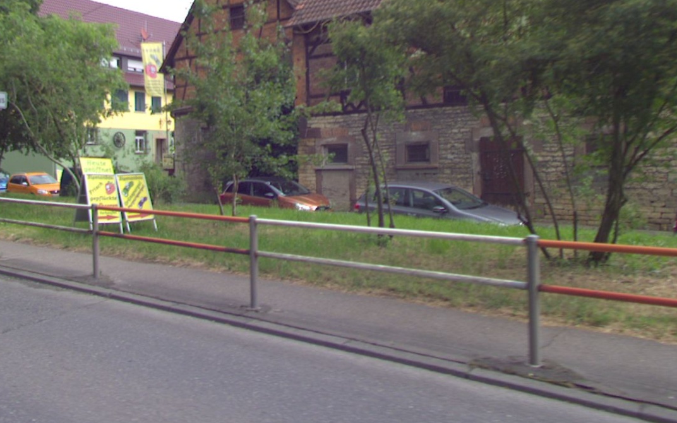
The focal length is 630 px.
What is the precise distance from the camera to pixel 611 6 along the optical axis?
6.06 metres

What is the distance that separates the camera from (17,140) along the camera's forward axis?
1712cm

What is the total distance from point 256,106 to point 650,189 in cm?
1164

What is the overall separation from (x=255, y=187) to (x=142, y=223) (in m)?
7.21

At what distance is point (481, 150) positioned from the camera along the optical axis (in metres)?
19.7

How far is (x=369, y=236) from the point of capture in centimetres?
982

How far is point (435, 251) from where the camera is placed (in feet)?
29.2

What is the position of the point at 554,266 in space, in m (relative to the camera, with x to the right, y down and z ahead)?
(2.45, 0.60, 7.80)

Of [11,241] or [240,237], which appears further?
[11,241]

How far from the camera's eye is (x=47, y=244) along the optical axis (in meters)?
9.72

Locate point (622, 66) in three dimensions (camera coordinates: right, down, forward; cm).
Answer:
(275, -140, 657)

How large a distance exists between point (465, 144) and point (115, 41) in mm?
10868

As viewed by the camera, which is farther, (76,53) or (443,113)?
(443,113)

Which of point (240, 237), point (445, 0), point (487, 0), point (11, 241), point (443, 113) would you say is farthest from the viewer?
point (443, 113)

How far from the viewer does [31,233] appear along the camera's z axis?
34.9ft

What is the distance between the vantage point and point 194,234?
1056 centimetres

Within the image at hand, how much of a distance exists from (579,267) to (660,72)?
8.39 feet

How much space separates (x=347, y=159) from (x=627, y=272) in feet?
49.6

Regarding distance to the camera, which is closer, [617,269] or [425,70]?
[617,269]

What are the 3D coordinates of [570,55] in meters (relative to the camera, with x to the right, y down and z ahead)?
(2.12, -1.41, 6.12)

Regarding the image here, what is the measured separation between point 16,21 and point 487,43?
11.4 m

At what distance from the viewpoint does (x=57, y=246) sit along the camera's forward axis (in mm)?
9711

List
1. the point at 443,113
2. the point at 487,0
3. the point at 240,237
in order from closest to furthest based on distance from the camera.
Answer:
1. the point at 487,0
2. the point at 240,237
3. the point at 443,113
